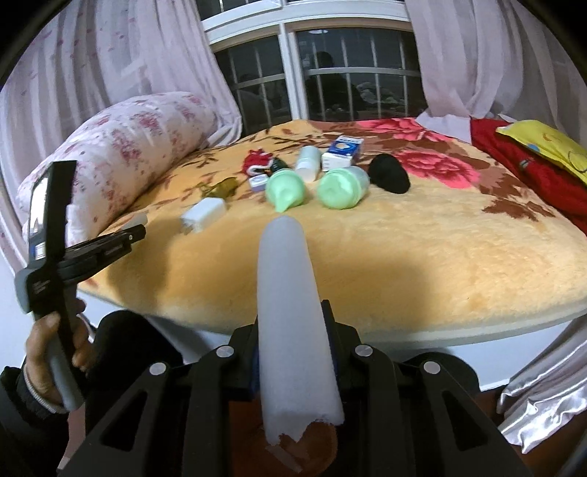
How broad is the long white foam tube? Report lengths in mm. Format: JSON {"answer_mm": 30}
which is nearer, the yellow floral blanket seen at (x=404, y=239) or the white bottle
Format: JSON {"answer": "yellow floral blanket"}
Is the long white foam tube nearer the camera than the black cloth, or is it the reverse? Format: JSON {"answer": "long white foam tube"}
Who's closer to the camera, the blue-white box or the white charger block? Format: JSON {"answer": "white charger block"}
